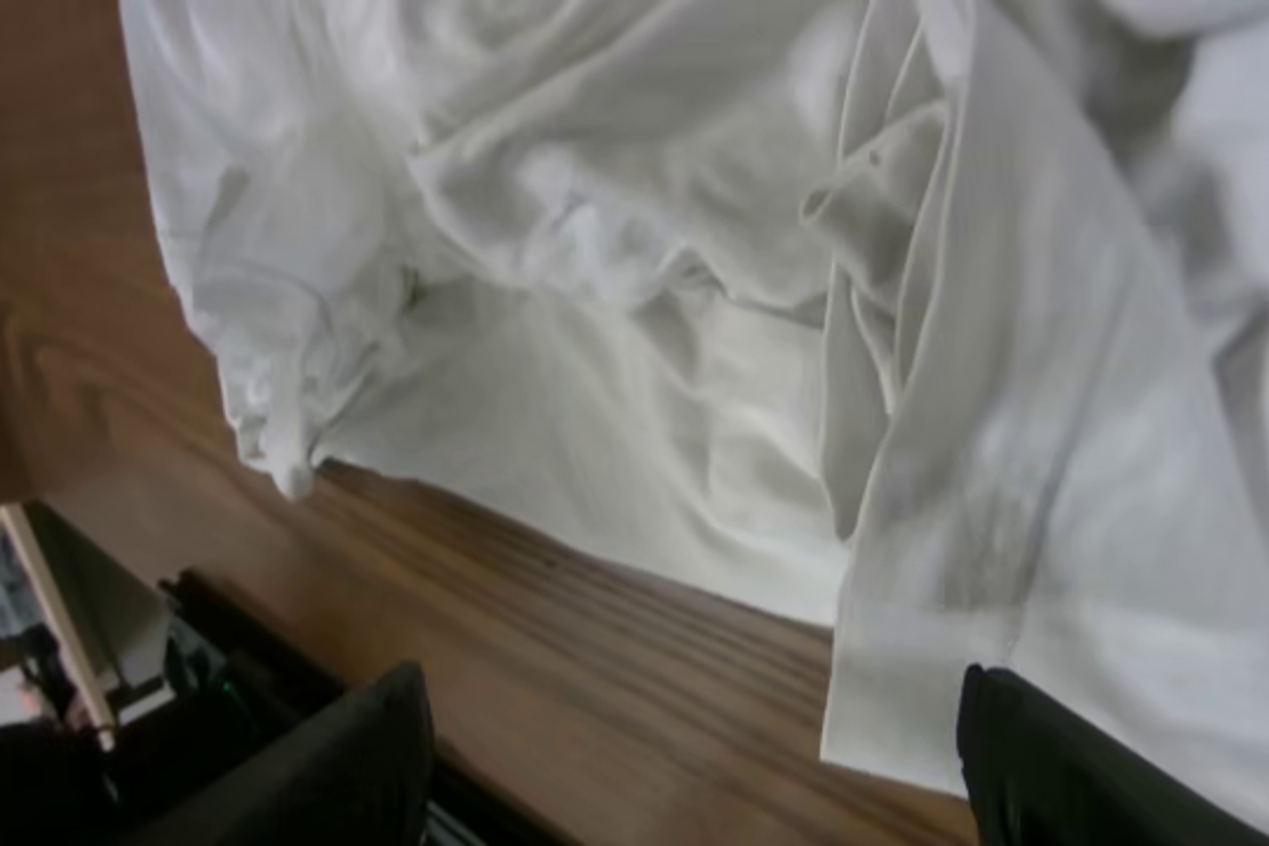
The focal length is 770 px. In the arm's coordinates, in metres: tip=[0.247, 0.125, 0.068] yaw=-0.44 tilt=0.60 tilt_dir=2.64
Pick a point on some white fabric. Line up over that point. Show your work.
White fabric: pixel (710, 219)
Where the gripper would land: (930, 474)
Offset right in the image ≈ -0.037 m
Offset up in the image ≈ 0.050 m
Image right, in the arm's axes = (cos(yaw), sin(yaw)) = (cos(-0.44), sin(-0.44)) = (0.905, -0.426)
Image up, in the arm's axes = (-sin(yaw), cos(yaw)) = (0.426, 0.905)
Move = offset right × image right + offset up × image up = -0.037 × (0.905, -0.426) + 0.050 × (0.426, 0.905) = (-0.012, 0.061) m
Target = tip + move = (0.247, 0.125) + (-0.012, 0.061) = (0.235, 0.186) m
Distance to move = √((-0.012)² + 0.061²) = 0.062 m
Lined up to begin with (within 0.02 m)? 0.062 ≥ 0.02, so no
